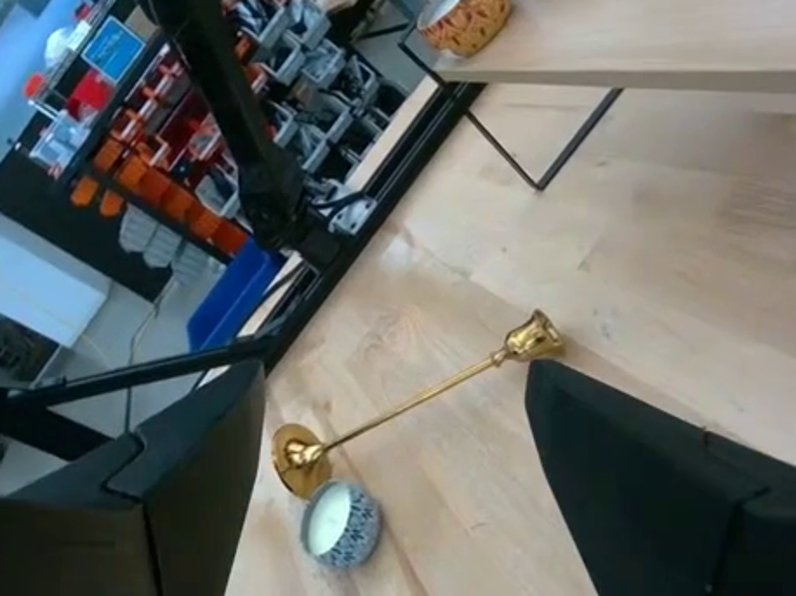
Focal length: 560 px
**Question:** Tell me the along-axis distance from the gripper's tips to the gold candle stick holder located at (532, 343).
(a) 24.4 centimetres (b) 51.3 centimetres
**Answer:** a

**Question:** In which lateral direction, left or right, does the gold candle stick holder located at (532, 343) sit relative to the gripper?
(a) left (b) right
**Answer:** b

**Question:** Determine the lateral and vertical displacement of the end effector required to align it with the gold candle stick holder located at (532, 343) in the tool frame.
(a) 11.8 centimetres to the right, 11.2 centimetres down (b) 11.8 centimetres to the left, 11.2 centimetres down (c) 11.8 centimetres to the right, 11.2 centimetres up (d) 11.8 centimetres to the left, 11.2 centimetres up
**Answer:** a

